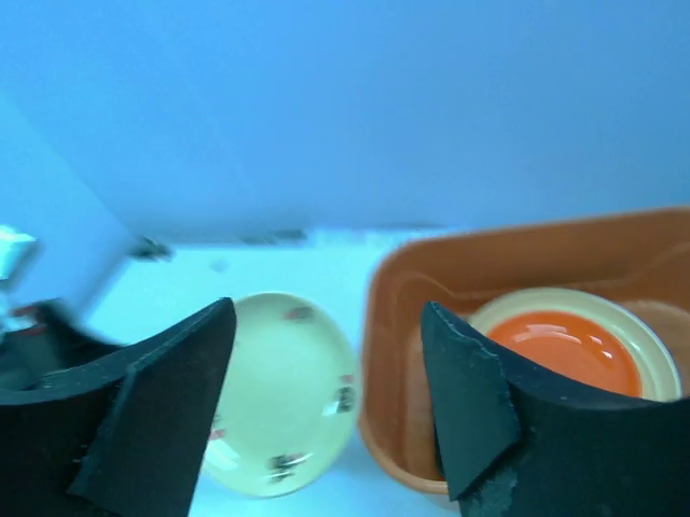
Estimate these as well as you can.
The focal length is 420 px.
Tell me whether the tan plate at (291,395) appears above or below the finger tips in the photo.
Below
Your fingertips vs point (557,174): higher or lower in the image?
Lower
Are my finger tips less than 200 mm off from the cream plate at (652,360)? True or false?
False
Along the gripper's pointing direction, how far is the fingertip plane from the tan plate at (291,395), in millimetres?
44
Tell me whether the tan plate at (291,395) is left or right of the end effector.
left
